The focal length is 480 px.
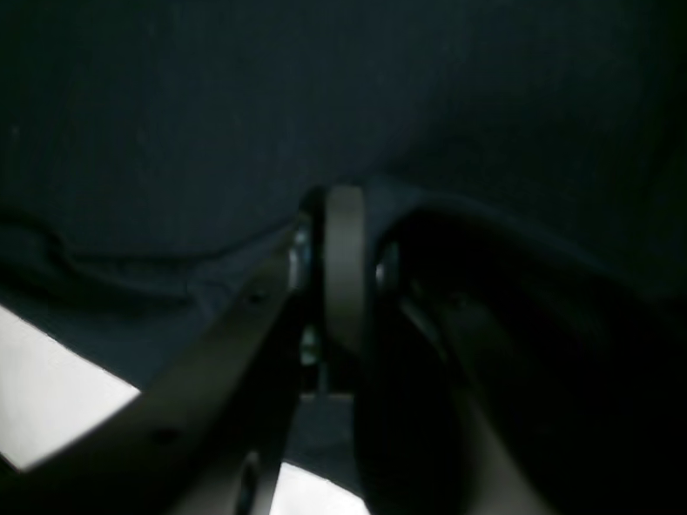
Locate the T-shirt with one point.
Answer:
[189,82]

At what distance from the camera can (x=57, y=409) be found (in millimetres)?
361

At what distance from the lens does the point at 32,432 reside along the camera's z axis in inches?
15.38

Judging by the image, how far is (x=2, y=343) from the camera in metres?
0.421

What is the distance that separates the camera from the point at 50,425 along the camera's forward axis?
0.371 meters

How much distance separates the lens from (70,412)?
0.349 m
